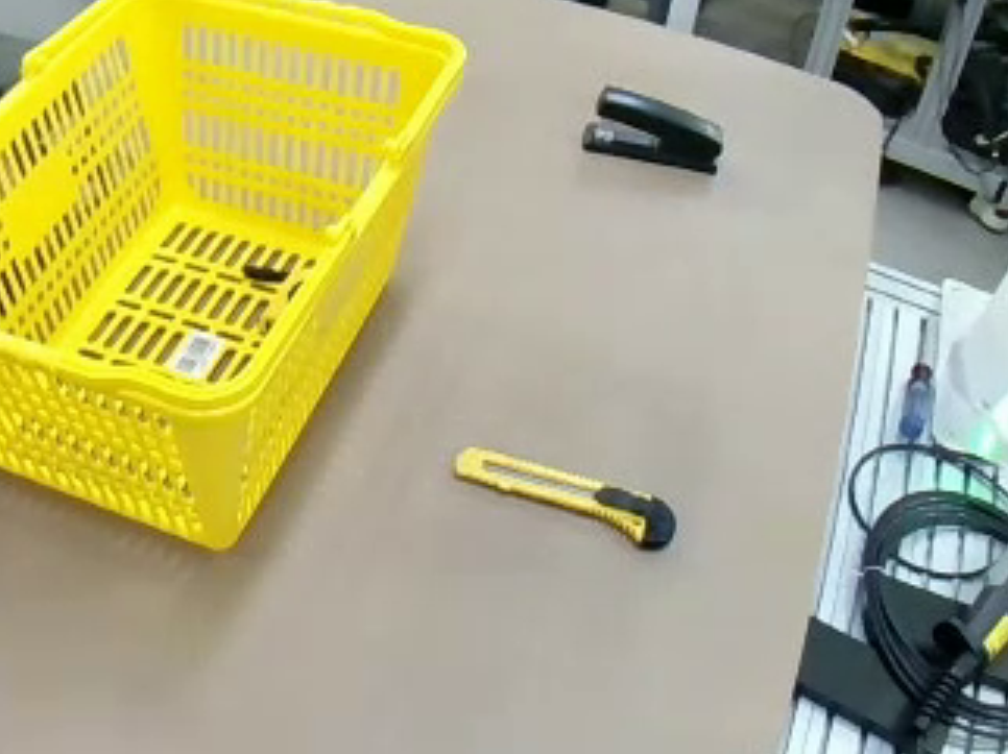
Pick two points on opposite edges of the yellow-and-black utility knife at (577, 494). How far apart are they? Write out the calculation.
Actual size ≈ 14.6 cm
Endpoints: (462, 451), (676, 532)
Size in the image = √((676 - 462)² + (532 - 451)²) = 229 px
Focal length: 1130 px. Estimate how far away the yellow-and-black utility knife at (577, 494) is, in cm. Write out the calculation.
Depth = focal length × actual size / size in the image = 1130 × 14.6 / 229 = 72.0 cm
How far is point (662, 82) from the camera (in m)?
1.016
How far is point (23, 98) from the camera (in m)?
0.658
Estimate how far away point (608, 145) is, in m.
0.928
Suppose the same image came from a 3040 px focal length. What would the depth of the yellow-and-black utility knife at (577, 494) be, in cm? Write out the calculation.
Depth = focal length × actual size / size in the image = 3040 × 14.6 / 229 = 193.8 cm
